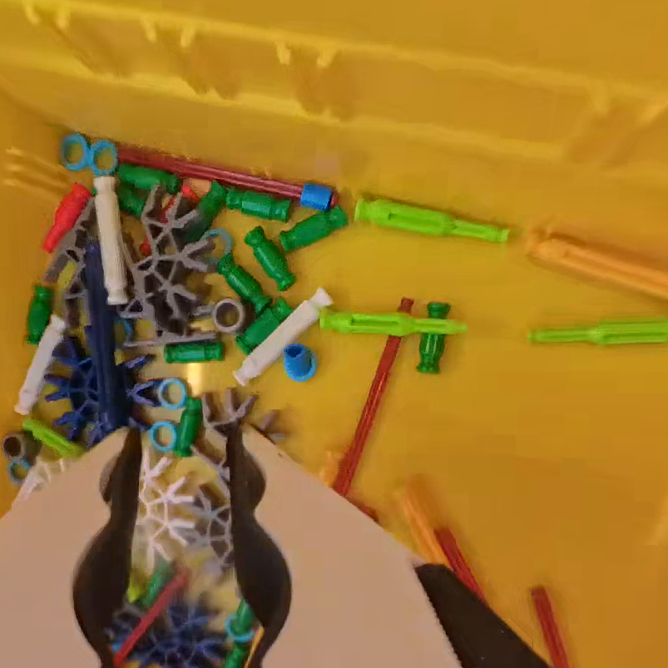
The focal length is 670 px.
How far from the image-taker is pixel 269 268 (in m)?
0.190

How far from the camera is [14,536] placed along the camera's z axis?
89mm

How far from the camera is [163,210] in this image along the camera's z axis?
19.4cm

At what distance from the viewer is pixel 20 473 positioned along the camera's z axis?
205mm

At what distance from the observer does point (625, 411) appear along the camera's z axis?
7.14 inches

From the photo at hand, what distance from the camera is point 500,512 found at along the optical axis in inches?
7.23
